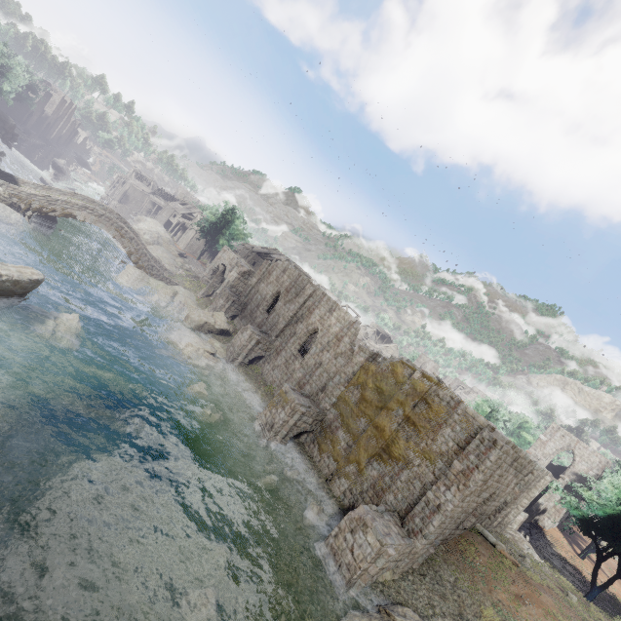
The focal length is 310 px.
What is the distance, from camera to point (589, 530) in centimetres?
2392

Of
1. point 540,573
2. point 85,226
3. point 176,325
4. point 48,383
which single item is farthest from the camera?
point 85,226

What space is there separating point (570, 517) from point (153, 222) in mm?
84391

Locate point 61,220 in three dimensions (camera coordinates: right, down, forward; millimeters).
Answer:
(-29976, -10791, 37701)

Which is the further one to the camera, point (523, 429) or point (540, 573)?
point (523, 429)

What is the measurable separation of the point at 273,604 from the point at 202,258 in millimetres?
64795

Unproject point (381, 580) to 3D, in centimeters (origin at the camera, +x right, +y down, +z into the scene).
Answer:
(351, 1331, 1532)

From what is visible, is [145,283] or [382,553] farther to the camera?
[145,283]

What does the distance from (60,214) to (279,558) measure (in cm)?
3409

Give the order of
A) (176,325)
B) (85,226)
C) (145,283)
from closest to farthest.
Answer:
1. (176,325)
2. (145,283)
3. (85,226)

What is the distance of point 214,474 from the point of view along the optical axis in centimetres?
1660

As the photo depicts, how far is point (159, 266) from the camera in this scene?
1593 inches

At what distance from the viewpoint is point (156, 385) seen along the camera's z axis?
2055cm

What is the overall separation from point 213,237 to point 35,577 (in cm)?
5738

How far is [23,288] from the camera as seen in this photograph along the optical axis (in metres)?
16.1

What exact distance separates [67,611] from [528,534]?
122ft

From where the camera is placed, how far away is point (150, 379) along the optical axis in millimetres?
20742

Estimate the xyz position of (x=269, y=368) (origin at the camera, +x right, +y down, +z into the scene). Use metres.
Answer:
(-3.84, 5.52, 29.31)

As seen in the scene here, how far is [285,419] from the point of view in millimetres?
21018

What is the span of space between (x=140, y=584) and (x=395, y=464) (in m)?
13.3

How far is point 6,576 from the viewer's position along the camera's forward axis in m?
8.37

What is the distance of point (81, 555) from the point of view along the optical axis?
9.93 m

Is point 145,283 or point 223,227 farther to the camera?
point 223,227
